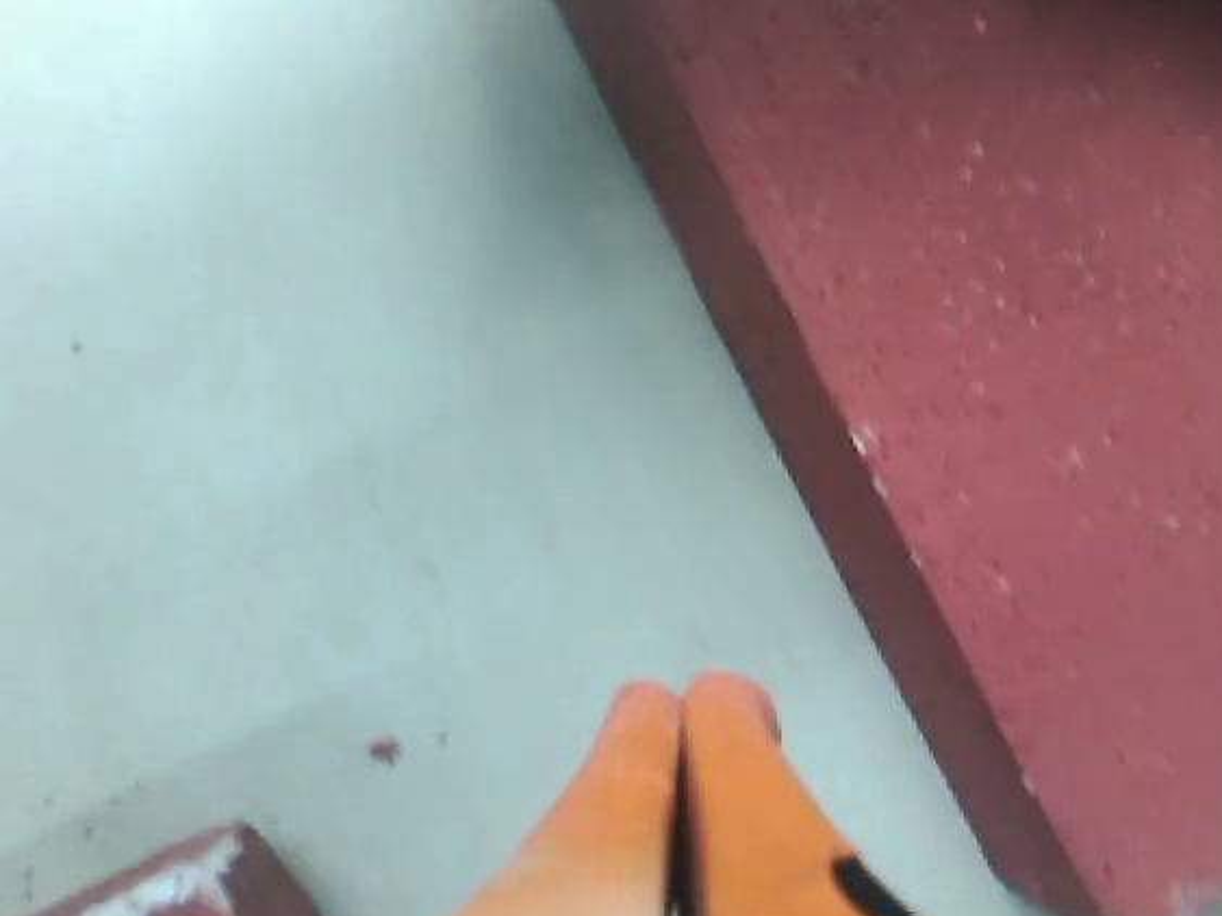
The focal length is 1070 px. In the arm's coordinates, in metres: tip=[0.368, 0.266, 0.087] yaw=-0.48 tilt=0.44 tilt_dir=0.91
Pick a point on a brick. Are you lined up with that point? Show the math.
Brick: at (1038, 261)
Spot straight below the gripper: (636, 667)
Error right in the image ≈ 0.068 m
Error up in the image ≈ 0.076 m
Image right, in the arm's axes = (cos(yaw), sin(yaw)) = (cos(-0.48), sin(-0.48)) = (0.887, -0.462)
Image up, in the arm's axes = (-sin(yaw), cos(yaw)) = (0.462, 0.887)
Move = error right × image right + error up × image up = 0.068 × (0.887, -0.462) + 0.076 × (0.462, 0.887) = (0.095, 0.036) m
New position = tip + move = (0.368, 0.266) + (0.095, 0.036) = (0.463, 0.302) m
Length of the move = √(0.095² + 0.036²) = 0.102 m
Lined up (within 0.02 m)? 0.102 ≥ 0.02, so no
